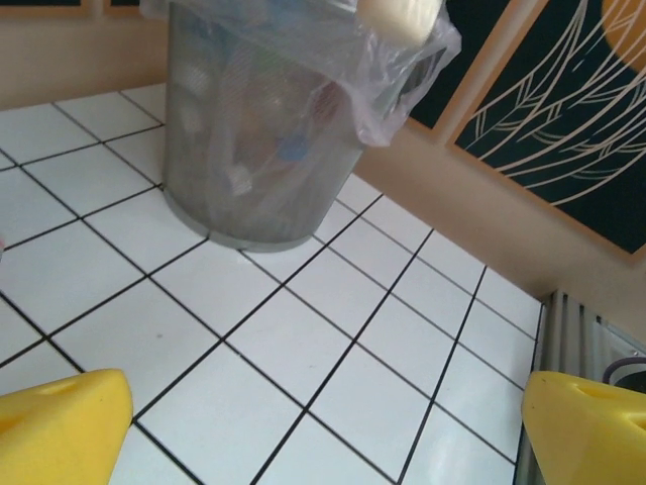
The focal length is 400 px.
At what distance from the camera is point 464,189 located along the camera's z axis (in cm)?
66.3

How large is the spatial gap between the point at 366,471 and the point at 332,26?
0.350 m

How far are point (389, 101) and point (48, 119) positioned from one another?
435mm

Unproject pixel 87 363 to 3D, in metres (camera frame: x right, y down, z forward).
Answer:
(-0.188, 0.095, 0.317)

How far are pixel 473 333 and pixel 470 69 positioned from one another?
380 millimetres

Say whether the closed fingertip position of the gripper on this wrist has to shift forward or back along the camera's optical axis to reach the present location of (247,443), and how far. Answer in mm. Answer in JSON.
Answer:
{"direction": "forward", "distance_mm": 226}

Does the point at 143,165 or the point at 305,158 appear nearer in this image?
the point at 305,158

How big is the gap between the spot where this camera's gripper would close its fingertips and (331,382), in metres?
0.308

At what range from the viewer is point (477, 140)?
2.039 ft

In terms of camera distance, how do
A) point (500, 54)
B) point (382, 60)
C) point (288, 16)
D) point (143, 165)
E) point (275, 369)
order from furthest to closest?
point (500, 54) > point (143, 165) > point (275, 369) > point (382, 60) > point (288, 16)

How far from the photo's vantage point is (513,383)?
47.1 centimetres

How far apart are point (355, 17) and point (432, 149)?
42.3 cm

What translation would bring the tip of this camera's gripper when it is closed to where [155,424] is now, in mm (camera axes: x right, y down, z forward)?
(-129, 104, 211)

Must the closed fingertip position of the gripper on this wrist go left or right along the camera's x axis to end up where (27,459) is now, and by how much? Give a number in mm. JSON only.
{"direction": "left", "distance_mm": 48}

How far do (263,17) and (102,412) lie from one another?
0.265 metres

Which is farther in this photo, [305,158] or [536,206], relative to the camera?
[536,206]

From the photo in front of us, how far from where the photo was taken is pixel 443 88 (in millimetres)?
612

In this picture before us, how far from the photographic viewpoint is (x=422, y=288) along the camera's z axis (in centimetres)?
53.3

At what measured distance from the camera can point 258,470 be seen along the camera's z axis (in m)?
0.309

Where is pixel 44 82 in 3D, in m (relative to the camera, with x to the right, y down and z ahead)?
(-0.359, -0.211, 0.514)

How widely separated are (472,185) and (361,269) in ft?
0.893

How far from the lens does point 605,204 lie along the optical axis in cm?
57.3

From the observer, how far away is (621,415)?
0.226 ft

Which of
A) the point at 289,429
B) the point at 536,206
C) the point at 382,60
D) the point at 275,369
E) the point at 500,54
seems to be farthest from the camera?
the point at 536,206

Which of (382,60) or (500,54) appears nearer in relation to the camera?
(382,60)

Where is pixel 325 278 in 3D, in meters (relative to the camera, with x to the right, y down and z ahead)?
(0.005, 0.040, 0.481)

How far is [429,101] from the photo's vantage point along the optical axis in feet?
2.071
